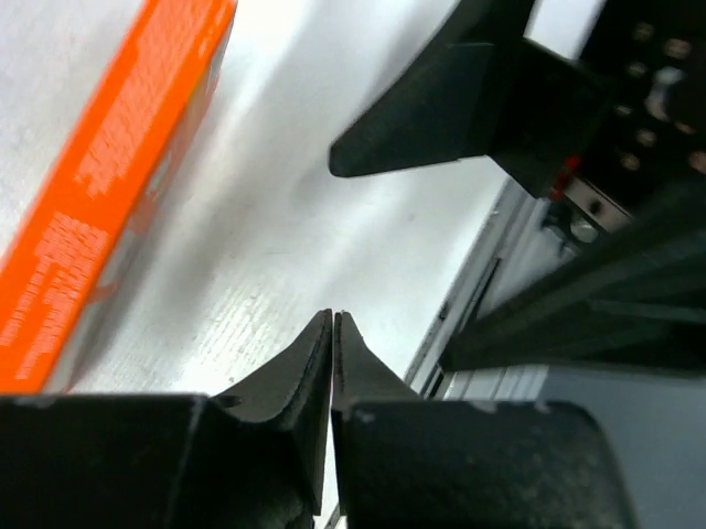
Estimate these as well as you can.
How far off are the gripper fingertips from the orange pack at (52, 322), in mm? 87
